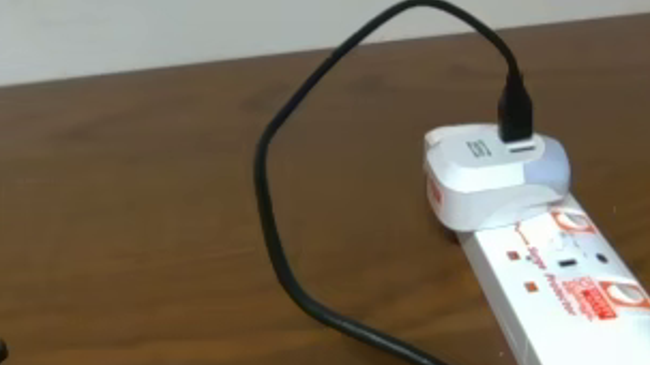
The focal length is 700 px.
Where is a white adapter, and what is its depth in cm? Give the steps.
Pixel: (496, 181)
Edge pixels: (427, 178), (569, 178)
Size in pixels = 569 − 427 = 142 px
Real size ≈ 7.0 cm
Distance from the camera = focal length × real size ÷ size in pixels = 700 × 7.0 ÷ 142 = 34.5 cm
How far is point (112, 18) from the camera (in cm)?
58.2
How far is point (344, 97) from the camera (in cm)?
53.9
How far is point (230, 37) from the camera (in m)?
0.602
